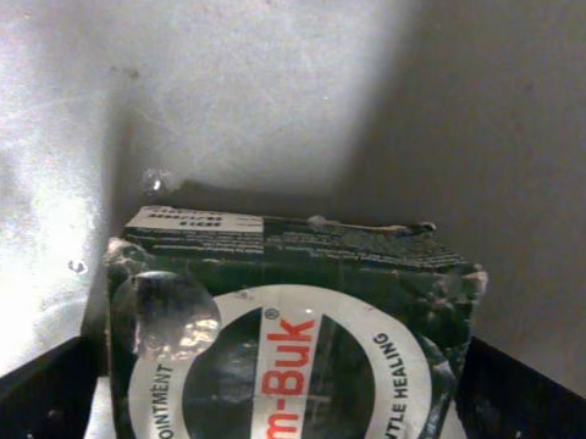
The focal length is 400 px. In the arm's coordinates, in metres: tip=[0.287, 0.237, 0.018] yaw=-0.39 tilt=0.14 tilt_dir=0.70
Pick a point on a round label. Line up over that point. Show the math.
Round label: at (310, 371)
Spot straight below the gripper: (265, 360)
Gap right in the image ≈ 0.006 m
Gap up in the image ≈ 0.015 m (measured in the arm's xy plane; from this camera angle, the point appears below the landing spot)
Image right, in the arm's axes = (cos(yaw), sin(yaw)) = (cos(-0.39), sin(-0.39)) = (0.925, -0.380)
Image up, in the arm's axes = (-sin(yaw), cos(yaw)) = (0.380, 0.925)
Move = gap right * image right + gap up * image up = 0.006 * (0.925, -0.380) + 0.015 * (0.380, 0.925) = (0.011, 0.012) m
Goal = tip + move = (0.287, 0.237) + (0.011, 0.012) = (0.298, 0.249) m
Distance to move = sqrt(0.011^2 + 0.012^2) = 0.016 m
Lined up before moving (within 0.02 m)? 0.016 < 0.02, so yes
